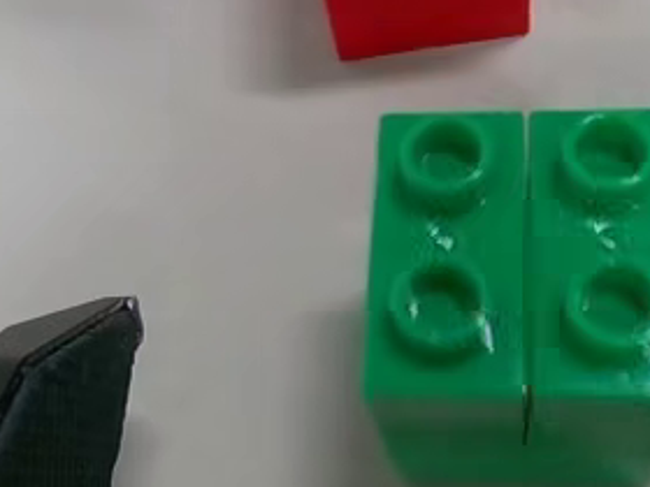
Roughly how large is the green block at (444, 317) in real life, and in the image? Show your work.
Real size: about 4.1 cm
Edge pixels: (442, 114), (447, 480)
Size in pixels = sqrt((447 - 442)^2 + (480 - 114)^2) = 366 px
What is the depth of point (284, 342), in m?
0.118
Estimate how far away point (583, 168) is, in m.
0.093
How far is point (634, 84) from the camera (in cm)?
13.4
